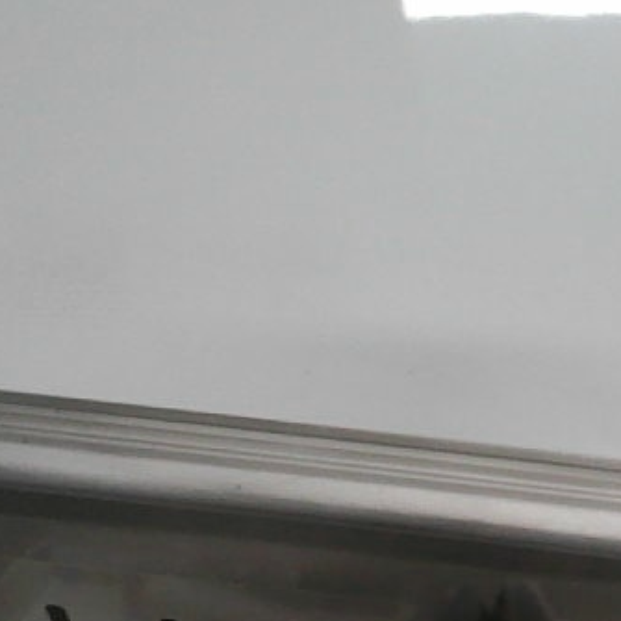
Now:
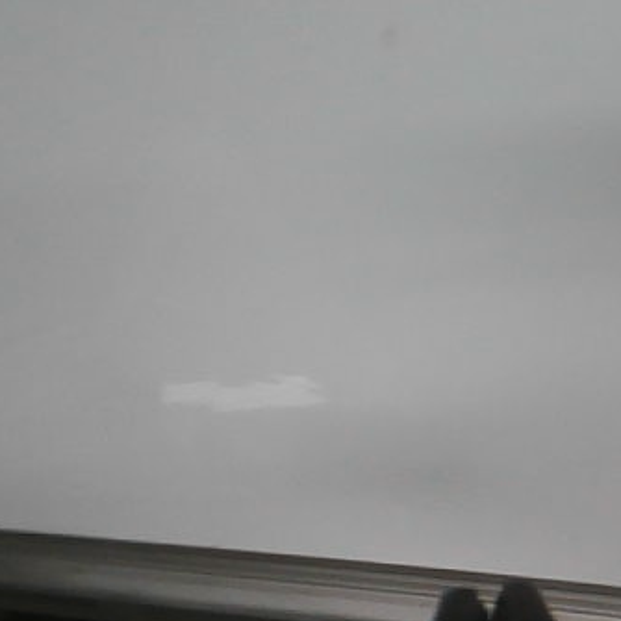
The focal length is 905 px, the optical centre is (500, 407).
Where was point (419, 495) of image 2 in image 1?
[46, 300]
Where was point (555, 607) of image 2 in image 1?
[203, 448]
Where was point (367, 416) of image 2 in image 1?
out of view
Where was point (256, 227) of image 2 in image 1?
out of view
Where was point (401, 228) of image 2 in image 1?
out of view
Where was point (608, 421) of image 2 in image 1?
[302, 221]
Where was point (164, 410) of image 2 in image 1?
out of view
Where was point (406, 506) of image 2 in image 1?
[26, 314]
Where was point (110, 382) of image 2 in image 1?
out of view
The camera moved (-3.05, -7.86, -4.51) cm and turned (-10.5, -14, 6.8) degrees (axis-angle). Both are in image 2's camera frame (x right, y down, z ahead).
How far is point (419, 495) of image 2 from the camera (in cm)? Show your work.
Match in image 1: (46, 300)
Lens distortion: small
Without the rotation = (46, 300) rotated by (10.5, 14, -6.8) degrees = (269, 183)
Parallax in y = 183 - 495 = -312 px
Pixels from centre = 183 - 407 = -224 px
Depth = (focal length * move down - pixels from centre * move ahead) / parallax = (905 * (-7.86) - (-224) * (-4.51)) / (-312) = (-7113.3 - 1010.24) / (-312) = -8123.54 / (-312) = 26.0 cm
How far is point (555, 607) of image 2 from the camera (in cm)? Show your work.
Match in image 1: (203, 448)
Lens distortion: small
Without the rotation = (203, 448) rotated by (10.5, 14, -6.8) degrees = (430, 304)
Parallax in y = 304 - 607 = -303 px
Pixels from centre = 304 - 407 = -103 px
Depth = (focal length * move down - pixels from centre * move ahead) / parallax = (905 * (-7.86) - (-103) * (-4.51)) / (-303) = (-7113.3 - 464.53) / (-303) = -7577.83 / (-303) = 25.0 cm
